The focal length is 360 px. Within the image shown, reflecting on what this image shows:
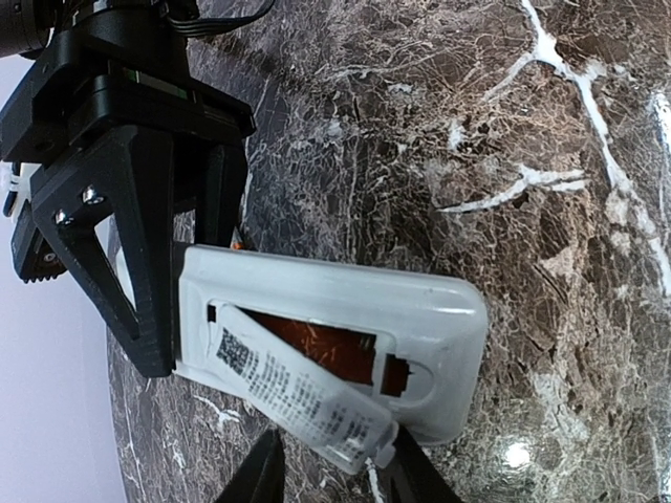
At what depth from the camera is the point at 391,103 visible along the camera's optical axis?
0.190 meters

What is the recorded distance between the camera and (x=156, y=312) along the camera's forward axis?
0.329ft

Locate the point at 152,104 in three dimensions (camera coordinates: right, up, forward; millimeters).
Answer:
(-52, 44, 93)

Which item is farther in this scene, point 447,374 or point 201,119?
point 201,119

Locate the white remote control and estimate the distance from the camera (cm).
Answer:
[346,293], 9.0 cm

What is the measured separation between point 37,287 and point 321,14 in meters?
0.540

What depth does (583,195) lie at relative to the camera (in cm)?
12.4

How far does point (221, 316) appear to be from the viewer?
0.334 ft

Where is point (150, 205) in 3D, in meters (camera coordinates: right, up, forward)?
(-0.050, 0.013, 0.093)

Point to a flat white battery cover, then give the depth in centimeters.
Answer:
[440,325], 8.2 centimeters

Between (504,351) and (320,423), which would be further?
(504,351)

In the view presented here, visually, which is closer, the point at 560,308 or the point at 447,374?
the point at 447,374

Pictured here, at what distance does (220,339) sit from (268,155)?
7.11 inches

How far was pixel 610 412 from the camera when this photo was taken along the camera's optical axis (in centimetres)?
10.6

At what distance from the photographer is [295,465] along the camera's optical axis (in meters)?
0.213

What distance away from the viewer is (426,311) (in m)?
0.083

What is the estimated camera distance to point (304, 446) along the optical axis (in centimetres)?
21.0

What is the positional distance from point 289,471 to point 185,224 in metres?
0.235

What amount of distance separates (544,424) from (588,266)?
70 mm
